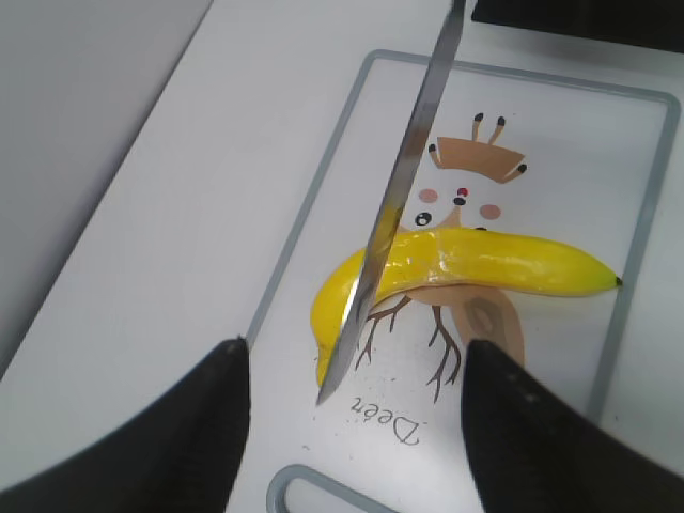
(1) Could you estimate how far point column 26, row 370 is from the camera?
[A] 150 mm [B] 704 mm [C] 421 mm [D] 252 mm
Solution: [C] 421 mm
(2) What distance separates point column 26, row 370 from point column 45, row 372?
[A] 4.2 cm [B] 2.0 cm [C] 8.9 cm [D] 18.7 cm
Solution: [B] 2.0 cm
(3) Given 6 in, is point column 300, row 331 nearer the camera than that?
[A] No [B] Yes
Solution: [A] No
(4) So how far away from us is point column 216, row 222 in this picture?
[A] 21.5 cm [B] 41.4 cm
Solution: [B] 41.4 cm
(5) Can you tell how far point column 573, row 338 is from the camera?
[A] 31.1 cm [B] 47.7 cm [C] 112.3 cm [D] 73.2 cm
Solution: [A] 31.1 cm
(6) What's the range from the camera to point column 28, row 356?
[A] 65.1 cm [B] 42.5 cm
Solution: [B] 42.5 cm
